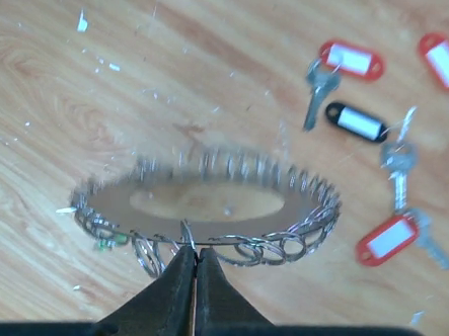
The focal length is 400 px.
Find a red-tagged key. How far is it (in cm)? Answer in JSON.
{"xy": [397, 233], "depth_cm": 28.2}
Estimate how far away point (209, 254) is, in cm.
13.5
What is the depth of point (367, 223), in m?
0.288
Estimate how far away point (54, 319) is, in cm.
29.5
